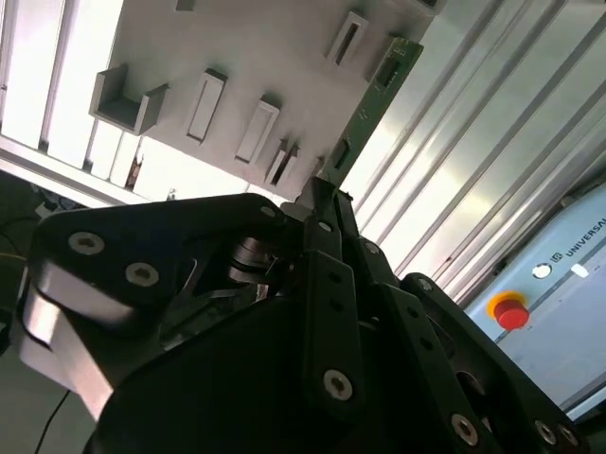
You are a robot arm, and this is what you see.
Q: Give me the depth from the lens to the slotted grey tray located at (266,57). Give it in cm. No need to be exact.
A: 29 cm
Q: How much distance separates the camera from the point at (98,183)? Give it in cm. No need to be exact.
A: 35 cm
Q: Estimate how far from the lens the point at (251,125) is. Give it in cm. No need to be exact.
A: 31 cm
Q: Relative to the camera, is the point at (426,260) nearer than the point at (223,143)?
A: No
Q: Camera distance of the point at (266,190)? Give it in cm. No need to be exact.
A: 35 cm
